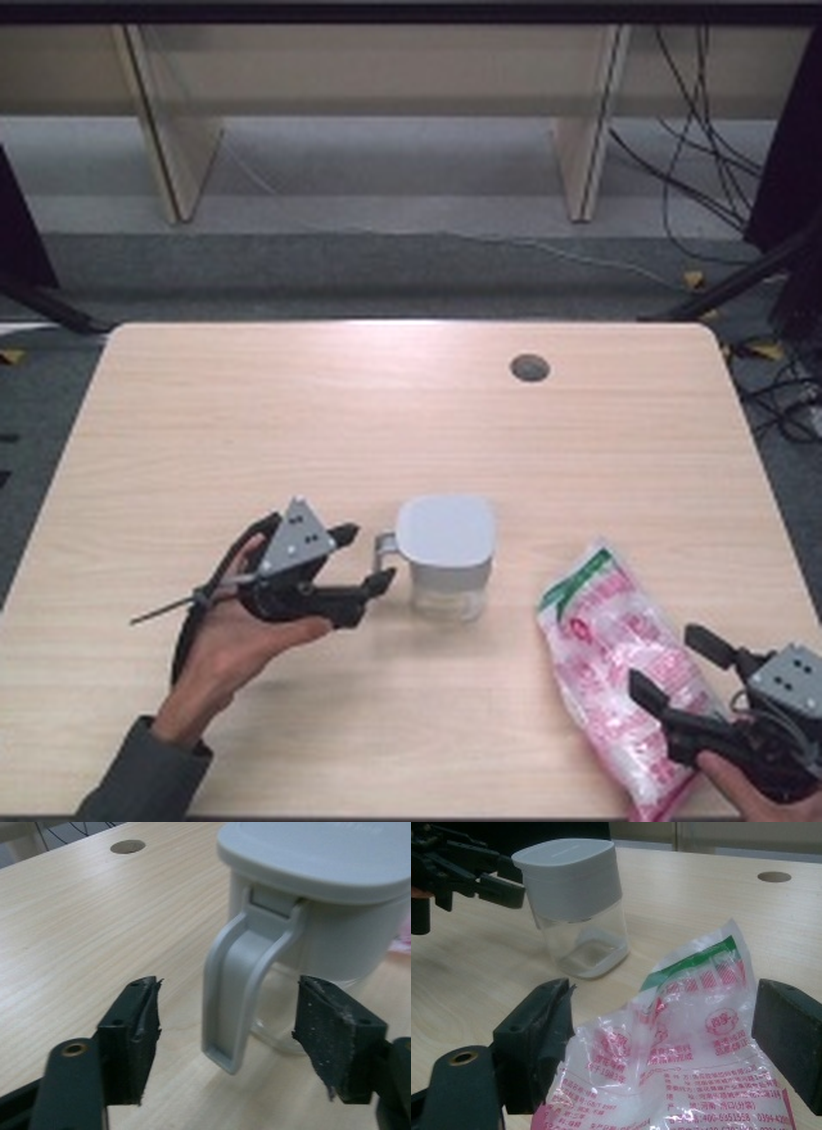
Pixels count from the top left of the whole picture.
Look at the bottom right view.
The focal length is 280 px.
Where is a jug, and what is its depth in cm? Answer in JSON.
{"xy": [577, 904], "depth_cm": 23.4}
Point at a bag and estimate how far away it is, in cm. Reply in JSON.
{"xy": [686, 1034], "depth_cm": 17.3}
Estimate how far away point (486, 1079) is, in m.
0.05
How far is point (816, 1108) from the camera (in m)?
0.07
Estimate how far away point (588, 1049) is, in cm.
16.8
